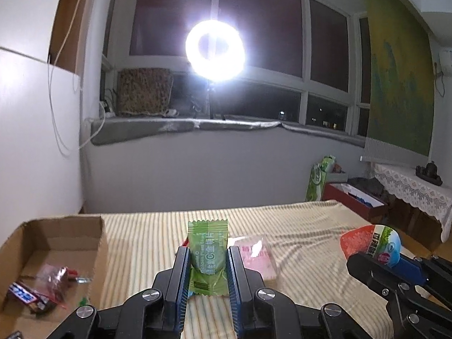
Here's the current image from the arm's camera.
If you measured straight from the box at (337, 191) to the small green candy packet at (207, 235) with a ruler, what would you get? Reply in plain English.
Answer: In the real scene, the box at (337, 191) and the small green candy packet at (207, 235) are separated by 983 mm, point to point.
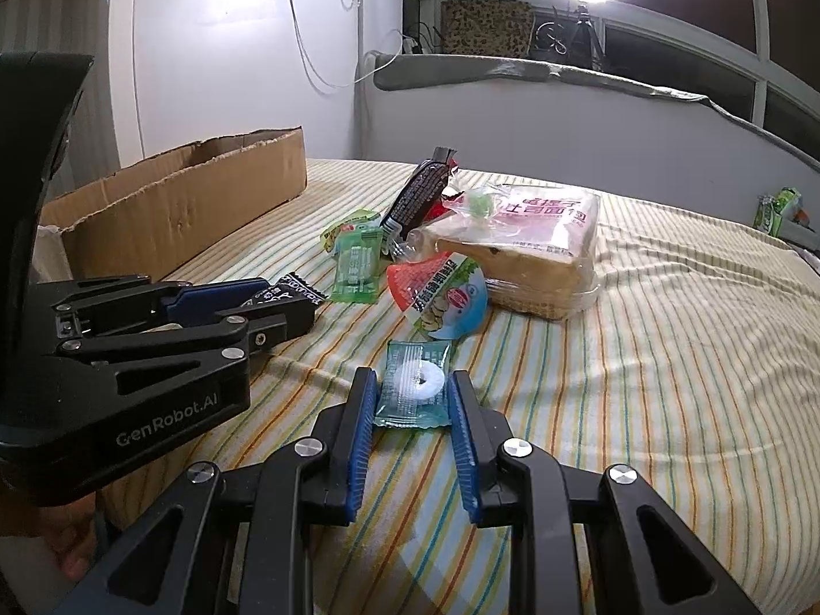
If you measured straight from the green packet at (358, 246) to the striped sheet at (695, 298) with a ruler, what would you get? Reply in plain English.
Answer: In the real scene, the green packet at (358, 246) and the striped sheet at (695, 298) are separated by 213 mm, point to point.
